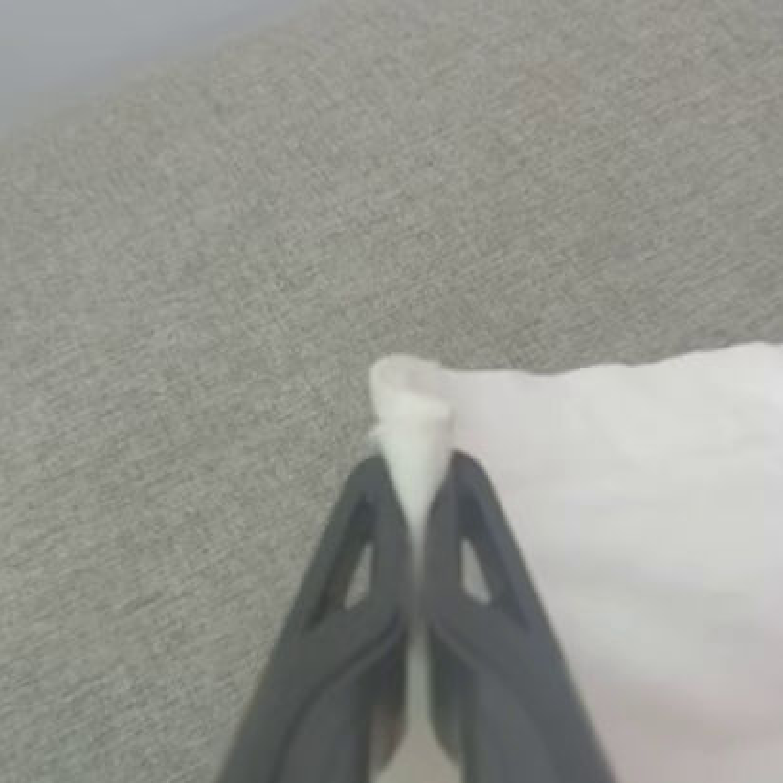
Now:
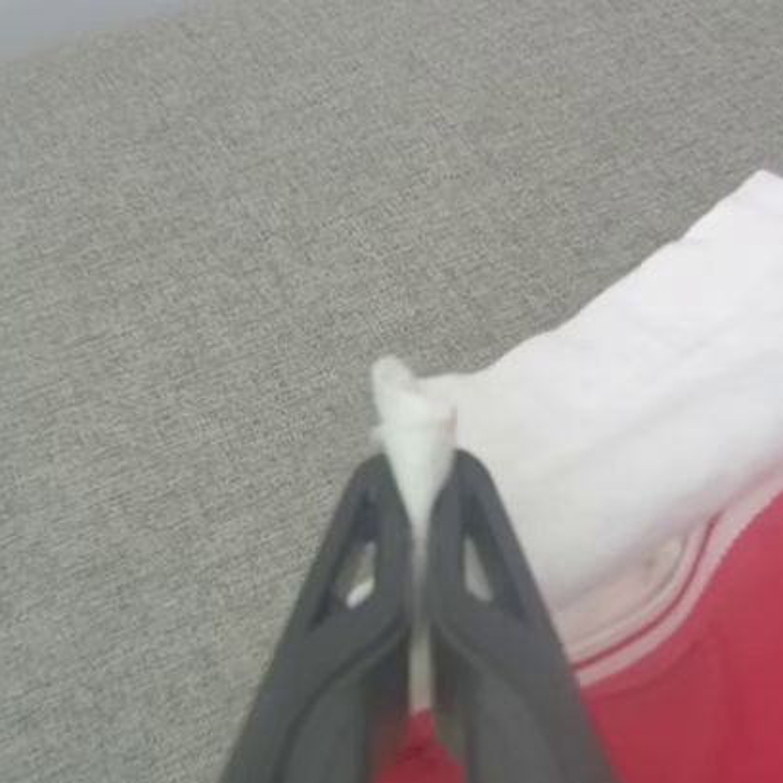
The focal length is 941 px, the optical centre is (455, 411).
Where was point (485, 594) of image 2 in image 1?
on the gripper
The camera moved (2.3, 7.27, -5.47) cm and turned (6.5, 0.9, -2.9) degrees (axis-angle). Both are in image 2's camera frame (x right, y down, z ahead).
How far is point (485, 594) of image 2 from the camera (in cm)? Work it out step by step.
Same point in image 1: it moves with the camera, so can't triangulate
Estimated depth ≈ 8.7 cm
